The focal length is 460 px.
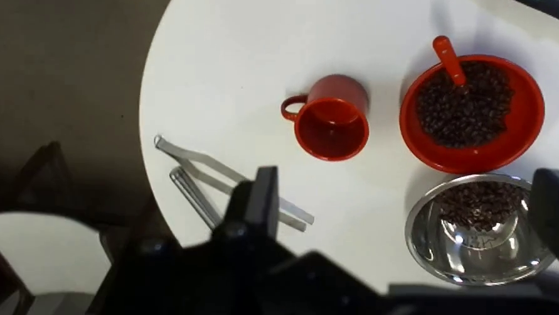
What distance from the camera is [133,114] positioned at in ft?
5.83

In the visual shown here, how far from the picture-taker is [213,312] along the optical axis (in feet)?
0.39

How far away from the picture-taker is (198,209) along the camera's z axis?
78.4 cm

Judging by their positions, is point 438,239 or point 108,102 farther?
point 108,102

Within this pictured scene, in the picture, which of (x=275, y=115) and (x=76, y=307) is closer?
(x=275, y=115)

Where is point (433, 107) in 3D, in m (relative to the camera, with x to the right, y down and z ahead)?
(0.204, -0.066, 0.593)

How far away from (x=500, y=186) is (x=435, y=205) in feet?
0.32

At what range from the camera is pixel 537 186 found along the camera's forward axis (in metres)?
0.15

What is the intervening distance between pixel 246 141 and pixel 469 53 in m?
0.34

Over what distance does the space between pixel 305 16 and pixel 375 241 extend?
1.290 ft

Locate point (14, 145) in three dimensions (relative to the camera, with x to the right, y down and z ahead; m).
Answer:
(-1.100, -0.053, 2.014)

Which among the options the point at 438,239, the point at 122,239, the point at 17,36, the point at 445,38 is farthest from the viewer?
the point at 17,36

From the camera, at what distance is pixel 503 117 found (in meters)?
0.58

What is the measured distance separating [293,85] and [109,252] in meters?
1.12

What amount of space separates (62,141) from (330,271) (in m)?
2.05

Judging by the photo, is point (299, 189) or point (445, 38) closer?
point (445, 38)

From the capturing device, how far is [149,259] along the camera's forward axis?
4.16 inches

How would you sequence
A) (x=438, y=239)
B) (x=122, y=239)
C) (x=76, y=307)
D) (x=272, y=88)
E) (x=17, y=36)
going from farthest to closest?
(x=76, y=307)
(x=17, y=36)
(x=122, y=239)
(x=438, y=239)
(x=272, y=88)

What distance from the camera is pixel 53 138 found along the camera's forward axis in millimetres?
1945

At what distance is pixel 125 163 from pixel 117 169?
5.8 cm

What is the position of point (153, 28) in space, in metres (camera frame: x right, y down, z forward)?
(-0.416, -0.428, 1.538)

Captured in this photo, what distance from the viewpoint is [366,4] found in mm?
541

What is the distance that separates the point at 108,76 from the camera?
1692 mm
